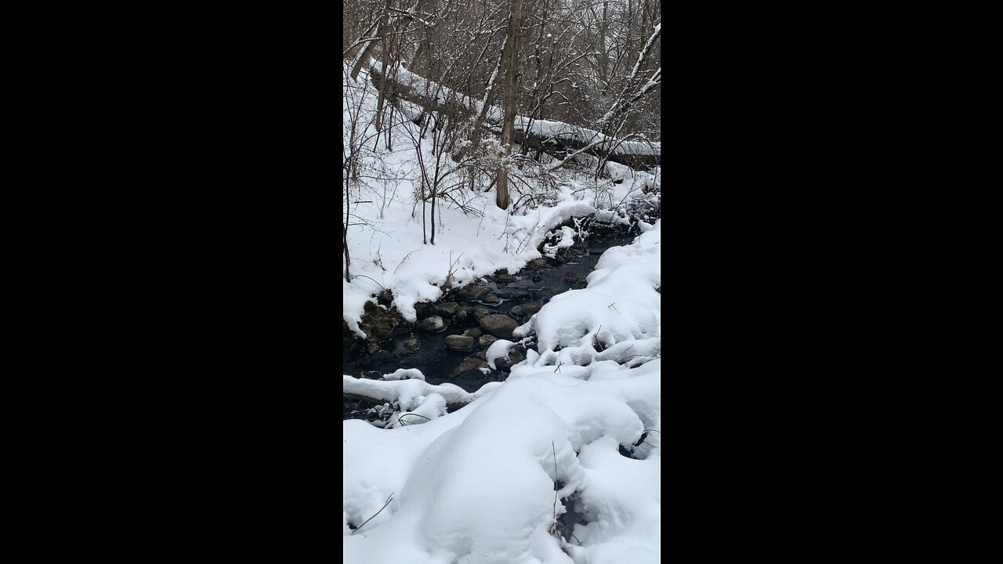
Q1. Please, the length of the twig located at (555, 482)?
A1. 1.6 ft.

